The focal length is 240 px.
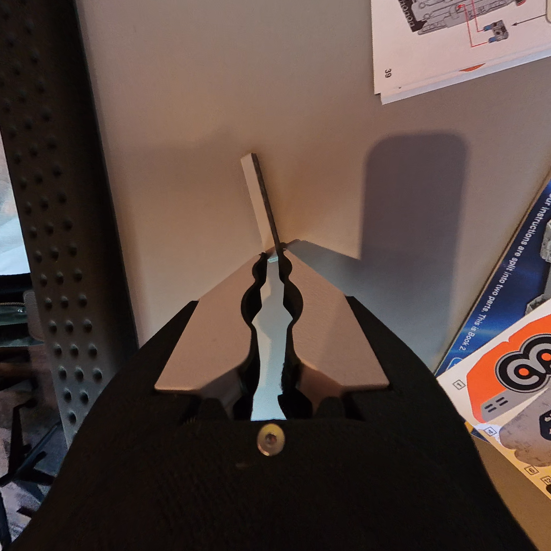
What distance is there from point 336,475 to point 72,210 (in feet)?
0.801

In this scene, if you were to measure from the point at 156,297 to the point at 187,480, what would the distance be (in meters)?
0.177

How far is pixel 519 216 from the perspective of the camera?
116 mm

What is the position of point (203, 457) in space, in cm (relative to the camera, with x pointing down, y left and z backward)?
(3.6, 1.5, -4.8)

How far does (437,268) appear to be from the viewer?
0.428ft

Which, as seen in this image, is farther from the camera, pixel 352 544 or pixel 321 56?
pixel 321 56

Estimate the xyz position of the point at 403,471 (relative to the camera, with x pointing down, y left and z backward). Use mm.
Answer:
(38, -24, -46)

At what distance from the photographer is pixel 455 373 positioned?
131 millimetres

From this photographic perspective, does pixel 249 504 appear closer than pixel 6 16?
Yes

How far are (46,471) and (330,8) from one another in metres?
2.448

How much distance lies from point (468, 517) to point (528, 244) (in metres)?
0.129

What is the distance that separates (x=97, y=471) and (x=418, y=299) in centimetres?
14.9

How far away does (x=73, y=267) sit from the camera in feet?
0.645

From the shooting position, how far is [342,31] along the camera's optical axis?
13.1 centimetres

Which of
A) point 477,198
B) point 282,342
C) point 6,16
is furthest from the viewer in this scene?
point 6,16

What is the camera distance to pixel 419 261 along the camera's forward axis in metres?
0.133

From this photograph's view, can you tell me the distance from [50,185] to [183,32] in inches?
6.18

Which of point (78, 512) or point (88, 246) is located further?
point (88, 246)

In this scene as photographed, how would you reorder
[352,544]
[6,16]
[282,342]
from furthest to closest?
[6,16]
[282,342]
[352,544]

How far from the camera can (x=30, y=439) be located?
1556 mm

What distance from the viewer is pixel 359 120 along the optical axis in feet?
0.440

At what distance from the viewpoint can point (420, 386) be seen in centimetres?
6.4

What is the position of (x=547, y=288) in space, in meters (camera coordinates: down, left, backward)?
(0.006, -0.130, -0.114)
